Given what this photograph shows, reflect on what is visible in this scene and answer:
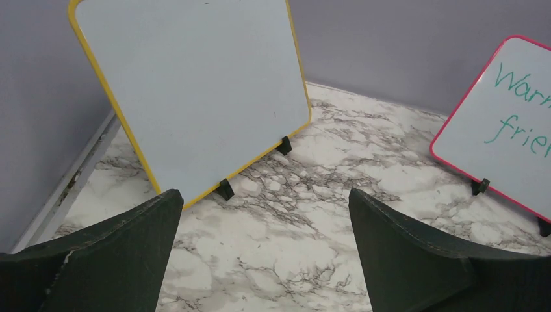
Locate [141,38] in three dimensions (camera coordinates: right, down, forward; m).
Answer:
(-0.164, -0.144, 0.334)

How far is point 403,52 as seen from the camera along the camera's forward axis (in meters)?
0.692

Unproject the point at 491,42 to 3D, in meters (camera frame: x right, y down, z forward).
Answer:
(0.510, -0.279, 0.664)

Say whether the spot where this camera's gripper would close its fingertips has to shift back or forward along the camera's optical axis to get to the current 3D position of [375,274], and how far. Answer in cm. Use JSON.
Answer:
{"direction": "back", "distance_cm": 3.9}

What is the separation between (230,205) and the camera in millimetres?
454

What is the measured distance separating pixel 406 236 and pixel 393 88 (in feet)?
2.524

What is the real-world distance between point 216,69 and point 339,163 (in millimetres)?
302

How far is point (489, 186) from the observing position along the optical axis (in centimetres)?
59.7

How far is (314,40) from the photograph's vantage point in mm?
681

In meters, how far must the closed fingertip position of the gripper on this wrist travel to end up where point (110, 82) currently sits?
0.269

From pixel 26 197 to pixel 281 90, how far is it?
416 millimetres

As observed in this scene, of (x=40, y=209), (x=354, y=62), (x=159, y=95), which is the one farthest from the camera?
(x=354, y=62)

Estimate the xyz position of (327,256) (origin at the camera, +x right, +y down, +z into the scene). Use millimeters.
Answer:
(76, 151, 436)

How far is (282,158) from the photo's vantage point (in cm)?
54.6

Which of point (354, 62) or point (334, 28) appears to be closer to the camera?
point (334, 28)

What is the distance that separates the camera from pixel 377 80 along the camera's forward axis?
0.753 meters

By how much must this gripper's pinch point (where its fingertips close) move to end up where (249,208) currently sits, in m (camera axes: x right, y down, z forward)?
(-0.040, 0.061, 0.310)

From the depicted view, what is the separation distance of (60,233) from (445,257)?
0.455m

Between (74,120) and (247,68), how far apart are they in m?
0.295

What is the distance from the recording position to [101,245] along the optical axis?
0.080 m

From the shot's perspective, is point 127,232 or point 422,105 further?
point 422,105

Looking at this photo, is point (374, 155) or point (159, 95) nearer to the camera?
point (159, 95)

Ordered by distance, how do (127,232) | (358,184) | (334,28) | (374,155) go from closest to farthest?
1. (127,232)
2. (358,184)
3. (374,155)
4. (334,28)

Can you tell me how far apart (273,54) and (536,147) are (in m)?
0.569

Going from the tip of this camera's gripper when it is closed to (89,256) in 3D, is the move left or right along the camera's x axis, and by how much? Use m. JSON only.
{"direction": "left", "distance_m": 0.043}

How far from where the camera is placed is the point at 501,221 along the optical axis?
57.5 cm

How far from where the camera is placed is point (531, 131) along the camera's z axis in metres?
0.575
